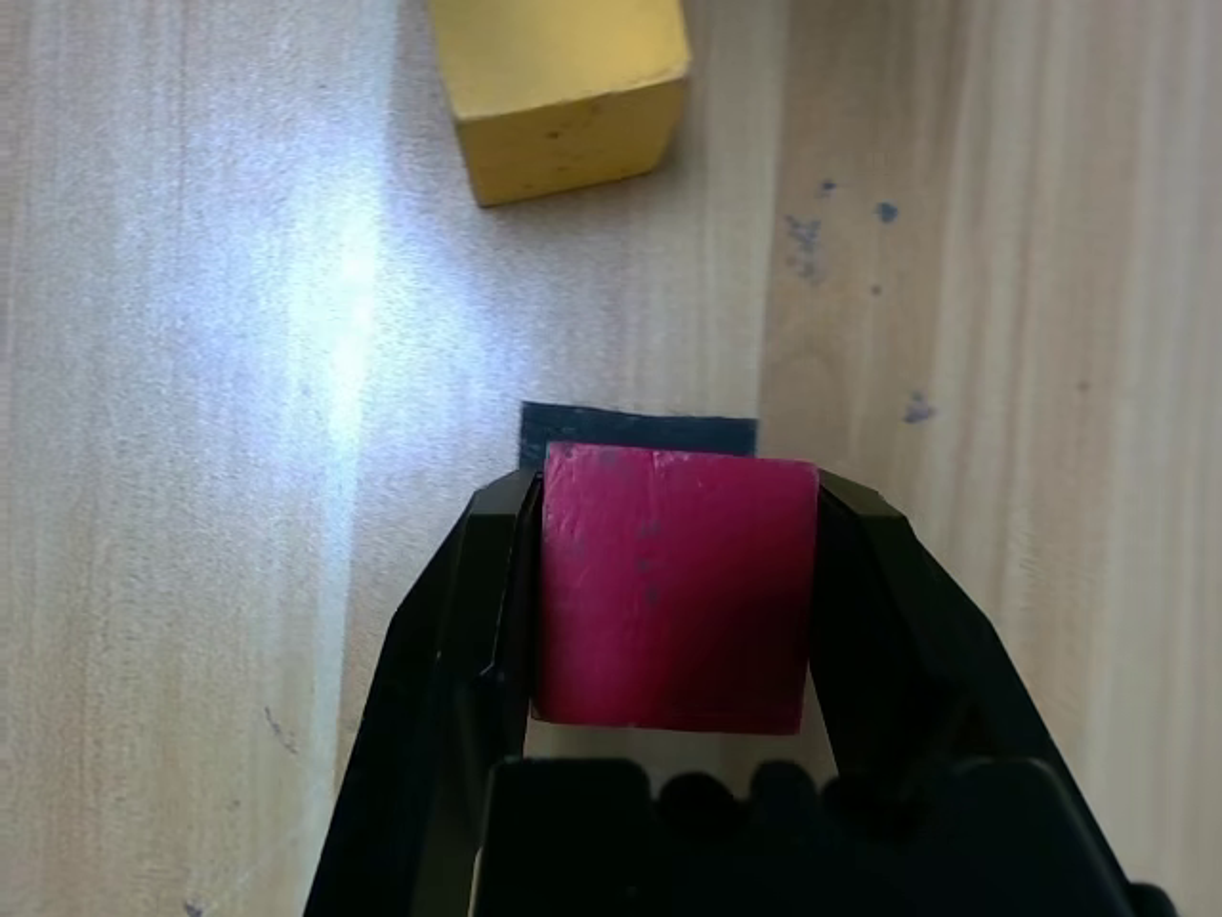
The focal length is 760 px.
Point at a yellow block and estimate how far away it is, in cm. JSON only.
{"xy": [566, 86], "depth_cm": 11.8}
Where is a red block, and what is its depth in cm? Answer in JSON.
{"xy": [676, 553], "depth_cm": 11.3}
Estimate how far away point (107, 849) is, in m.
0.146
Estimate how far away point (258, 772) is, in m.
0.148
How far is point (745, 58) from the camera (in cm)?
15.9
